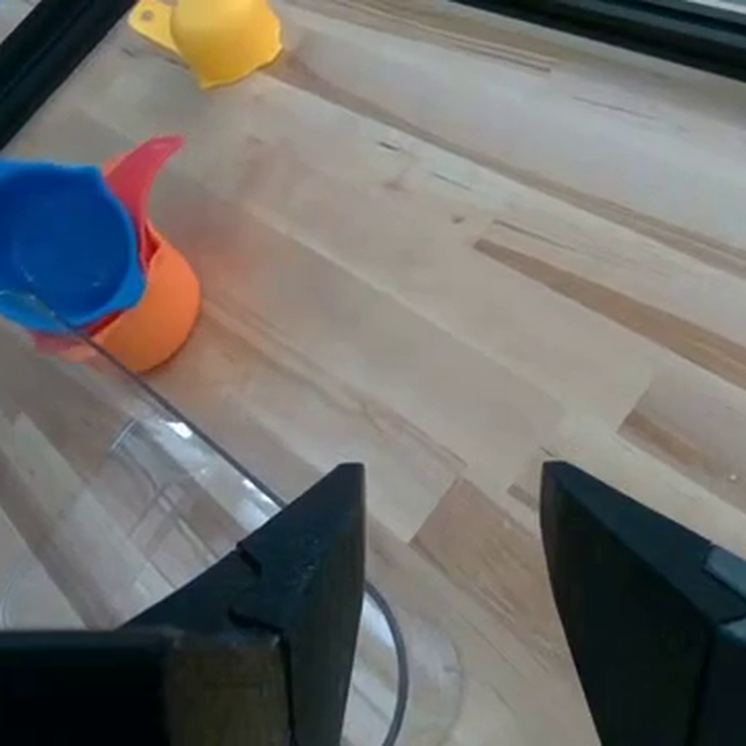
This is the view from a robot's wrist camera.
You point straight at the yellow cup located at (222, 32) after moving 127 mm left and 111 mm up.
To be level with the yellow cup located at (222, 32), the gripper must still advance 393 mm.
